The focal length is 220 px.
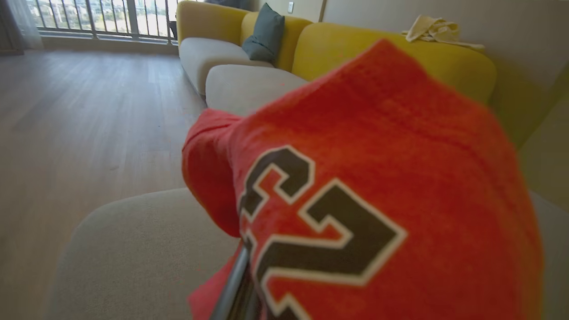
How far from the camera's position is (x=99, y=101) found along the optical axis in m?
1.351

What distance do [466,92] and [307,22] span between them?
1.061 meters

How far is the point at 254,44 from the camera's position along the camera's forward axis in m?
1.514

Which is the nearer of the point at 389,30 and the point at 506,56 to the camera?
the point at 506,56

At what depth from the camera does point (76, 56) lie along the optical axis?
2.048m

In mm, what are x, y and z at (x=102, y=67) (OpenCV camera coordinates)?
(-1609, -818, 1877)

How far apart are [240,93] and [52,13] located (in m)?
2.811

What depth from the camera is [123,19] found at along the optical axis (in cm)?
241.0

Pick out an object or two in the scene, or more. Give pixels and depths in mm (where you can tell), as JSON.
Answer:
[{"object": "grey seat cushion", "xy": [133, 249], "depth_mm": 271}, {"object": "red garment", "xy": [378, 177]}]

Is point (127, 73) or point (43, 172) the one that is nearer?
point (43, 172)

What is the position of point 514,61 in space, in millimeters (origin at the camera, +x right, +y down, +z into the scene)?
(771, -330, 697)

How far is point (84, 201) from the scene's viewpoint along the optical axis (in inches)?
28.79

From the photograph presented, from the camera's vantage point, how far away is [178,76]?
6.482 feet

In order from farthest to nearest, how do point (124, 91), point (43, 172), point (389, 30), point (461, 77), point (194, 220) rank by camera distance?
1. point (124, 91)
2. point (389, 30)
3. point (43, 172)
4. point (461, 77)
5. point (194, 220)

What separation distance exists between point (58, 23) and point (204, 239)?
10.899ft

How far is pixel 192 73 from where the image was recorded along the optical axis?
152.8 cm

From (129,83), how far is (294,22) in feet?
4.344

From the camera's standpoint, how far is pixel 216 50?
4.992 ft
